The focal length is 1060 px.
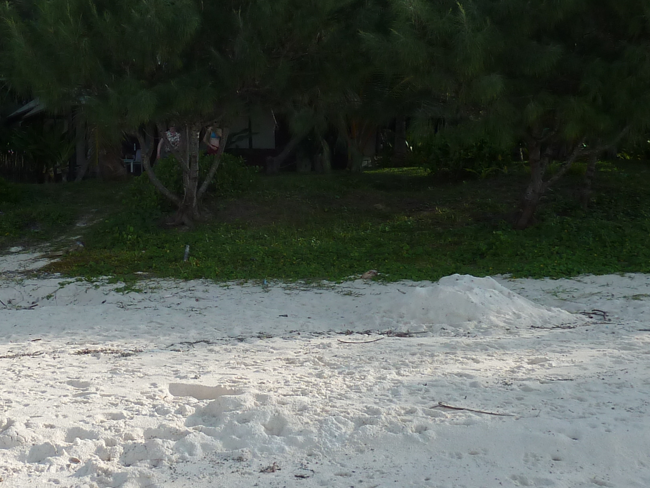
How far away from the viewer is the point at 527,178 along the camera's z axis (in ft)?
62.8

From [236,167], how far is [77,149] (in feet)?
23.4

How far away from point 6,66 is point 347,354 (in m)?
10.7

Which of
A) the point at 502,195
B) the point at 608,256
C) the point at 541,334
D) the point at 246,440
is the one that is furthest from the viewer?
the point at 502,195

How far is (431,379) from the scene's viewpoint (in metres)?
7.54

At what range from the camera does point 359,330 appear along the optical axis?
32.7 ft

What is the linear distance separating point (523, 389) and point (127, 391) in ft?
8.67

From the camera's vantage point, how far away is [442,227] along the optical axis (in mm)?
16335

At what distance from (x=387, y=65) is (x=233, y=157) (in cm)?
422

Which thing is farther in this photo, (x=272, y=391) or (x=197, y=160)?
(x=197, y=160)

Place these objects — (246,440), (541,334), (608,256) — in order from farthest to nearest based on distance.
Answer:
(608,256)
(541,334)
(246,440)

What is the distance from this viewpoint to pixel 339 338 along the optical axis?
946 cm

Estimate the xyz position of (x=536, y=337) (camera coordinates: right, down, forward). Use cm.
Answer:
(175, 77, 931)

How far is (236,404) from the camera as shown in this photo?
22.4 ft

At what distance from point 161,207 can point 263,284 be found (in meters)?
4.91

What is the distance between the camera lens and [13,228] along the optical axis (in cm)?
1707

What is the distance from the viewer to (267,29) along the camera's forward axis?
15.5m

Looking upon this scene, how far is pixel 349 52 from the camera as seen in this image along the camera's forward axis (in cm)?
1608

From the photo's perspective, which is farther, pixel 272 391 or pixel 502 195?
pixel 502 195

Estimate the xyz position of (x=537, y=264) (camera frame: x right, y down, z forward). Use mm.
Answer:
(2650, 245, 13994)

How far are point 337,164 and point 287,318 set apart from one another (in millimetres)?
15732

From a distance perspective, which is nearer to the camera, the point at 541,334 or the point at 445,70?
the point at 541,334

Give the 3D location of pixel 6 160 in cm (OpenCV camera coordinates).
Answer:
(-901, -234, 2916)
